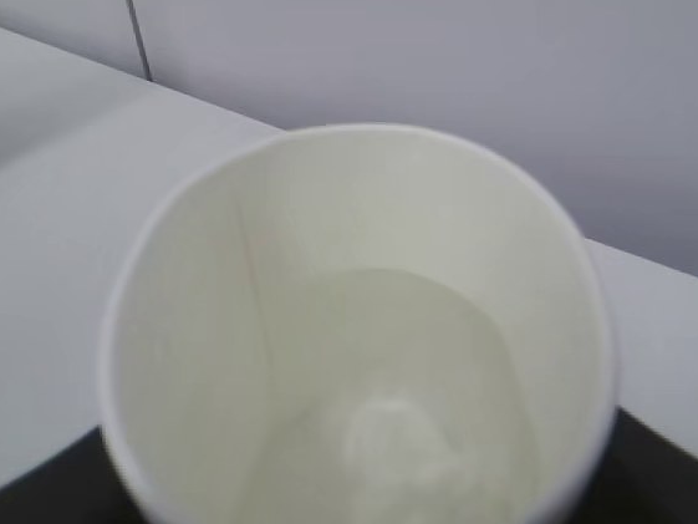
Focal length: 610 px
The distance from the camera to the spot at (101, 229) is 30.7 cm.
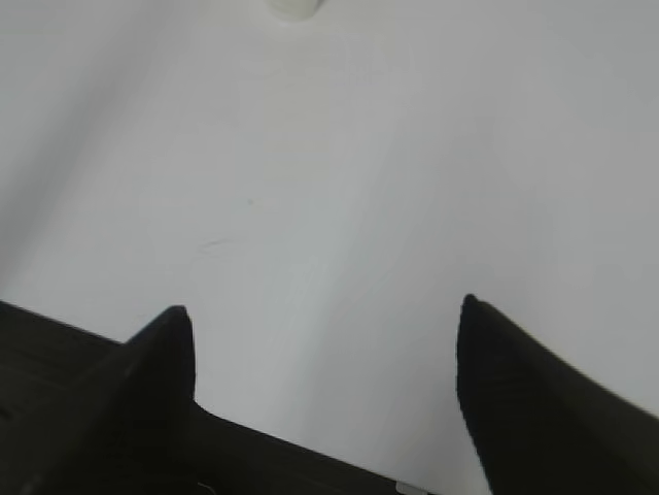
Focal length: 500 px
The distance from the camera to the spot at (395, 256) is 40.5 cm.
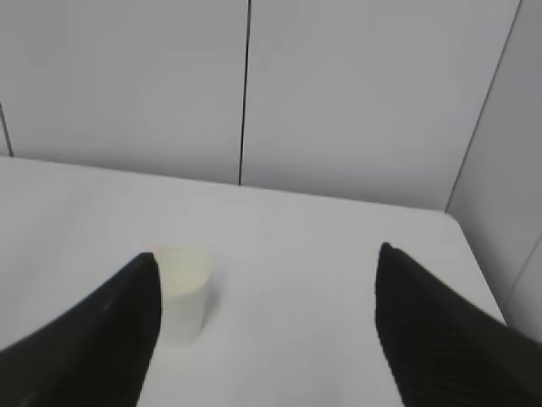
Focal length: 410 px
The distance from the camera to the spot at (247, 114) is 69.1 cm.
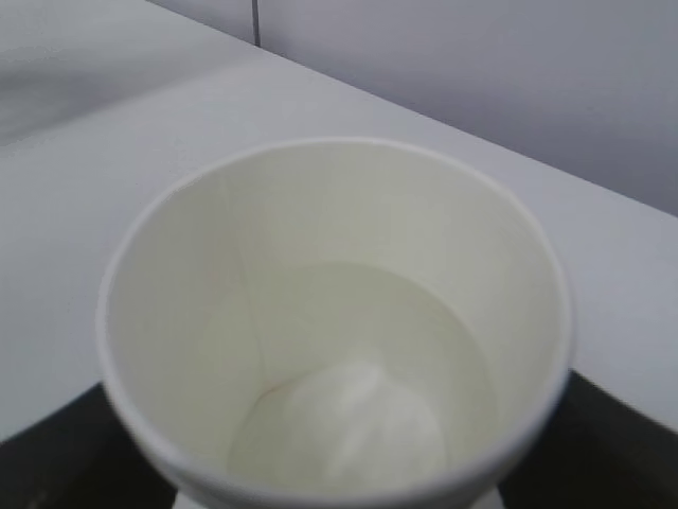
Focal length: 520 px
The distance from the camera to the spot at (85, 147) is 29.3 cm.
